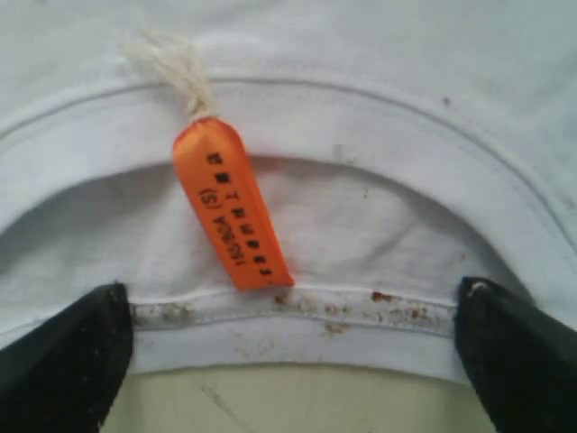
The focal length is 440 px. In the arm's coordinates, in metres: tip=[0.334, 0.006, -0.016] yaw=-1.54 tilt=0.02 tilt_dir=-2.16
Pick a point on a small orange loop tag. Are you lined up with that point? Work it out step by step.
Small orange loop tag: pixel (213, 167)
Going straight down, the gripper lands at: (292, 308)
Offset right in the image: about -0.018 m
Offset up in the image: about 0.045 m
Image right, in the arm's axes = (cos(yaw), sin(yaw)) = (cos(-1.54), sin(-1.54)) = (0.031, -1.000)
Image up, in the arm's axes = (-sin(yaw), cos(yaw)) = (1.000, 0.031)
Move = offset right * image right + offset up * image up = -0.018 * (0.031, -1.000) + 0.045 * (1.000, 0.031) = (0.044, 0.019) m
Goal = tip + move = (0.334, 0.006) + (0.044, 0.019) = (0.378, 0.025) m
Length of the move = sqrt(0.044^2 + 0.019^2) = 0.048 m
Lined up (within 0.02 m)? 0.048 >= 0.02, so no
